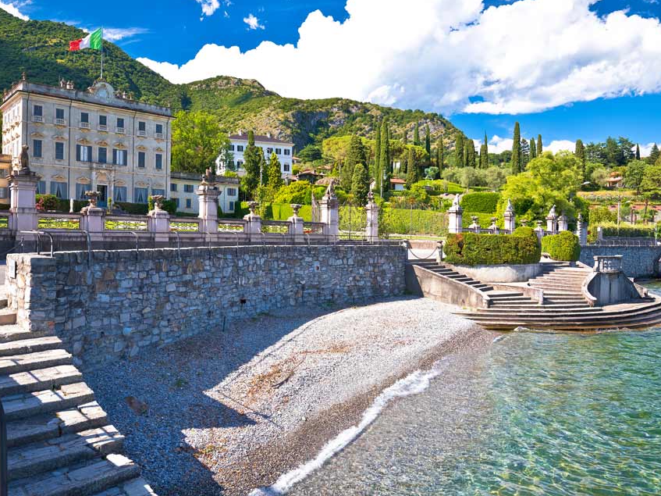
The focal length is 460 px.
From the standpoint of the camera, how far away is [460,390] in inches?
500

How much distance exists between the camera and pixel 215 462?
8.25m

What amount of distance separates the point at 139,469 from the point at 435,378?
894 cm

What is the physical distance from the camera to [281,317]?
17744mm

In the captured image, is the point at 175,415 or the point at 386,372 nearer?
the point at 175,415

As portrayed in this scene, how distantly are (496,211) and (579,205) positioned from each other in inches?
497

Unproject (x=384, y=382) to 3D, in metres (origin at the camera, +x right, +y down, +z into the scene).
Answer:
(1.48, 3.71, 12.96)

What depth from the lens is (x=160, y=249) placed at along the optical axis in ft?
40.9

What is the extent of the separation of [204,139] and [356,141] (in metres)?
23.3

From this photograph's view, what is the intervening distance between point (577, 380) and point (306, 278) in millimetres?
10714

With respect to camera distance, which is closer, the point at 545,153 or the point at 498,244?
the point at 498,244

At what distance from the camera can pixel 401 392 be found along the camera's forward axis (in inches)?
486

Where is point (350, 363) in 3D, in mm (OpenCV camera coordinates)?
(567, 3455, 13958)

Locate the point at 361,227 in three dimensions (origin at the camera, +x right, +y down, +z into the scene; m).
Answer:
(2.50, -1.68, 37.57)

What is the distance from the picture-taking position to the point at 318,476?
828 cm

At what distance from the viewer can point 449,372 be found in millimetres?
14168

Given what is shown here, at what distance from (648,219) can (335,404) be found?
264ft

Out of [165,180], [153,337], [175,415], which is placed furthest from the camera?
[165,180]

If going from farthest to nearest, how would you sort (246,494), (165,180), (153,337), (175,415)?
(165,180), (153,337), (175,415), (246,494)

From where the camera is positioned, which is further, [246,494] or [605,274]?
[605,274]

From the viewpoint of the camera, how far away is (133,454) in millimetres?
7897

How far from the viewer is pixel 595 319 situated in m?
22.1

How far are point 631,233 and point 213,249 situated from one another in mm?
56893
